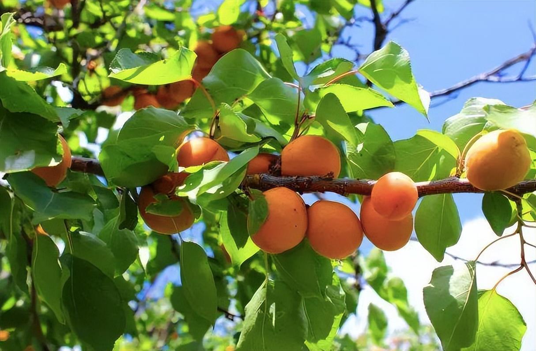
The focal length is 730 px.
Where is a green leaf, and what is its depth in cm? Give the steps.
Position in the image: (143, 147)
Endpoints: (108, 180), (180, 116)
Size in the image = sqrt((180 - 108)**2 + (180 - 116)**2) = 96 px
True size ~ 6.8 cm
Distance from the camera = focal length * true size / size in the image = 730 * 6.8 / 96 = 51.7 cm
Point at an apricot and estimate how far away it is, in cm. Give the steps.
Position in the image: (498, 160)
Endpoints: (467, 178), (526, 143)
Size in the image = sqrt((526 - 467)**2 + (178 - 143)**2) = 69 px
True size ~ 4.4 cm
Distance from the camera = focal length * true size / size in the image = 730 * 4.4 / 69 = 46.6 cm
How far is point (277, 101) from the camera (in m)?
0.552
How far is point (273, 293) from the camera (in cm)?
56.9
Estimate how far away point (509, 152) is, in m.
0.465
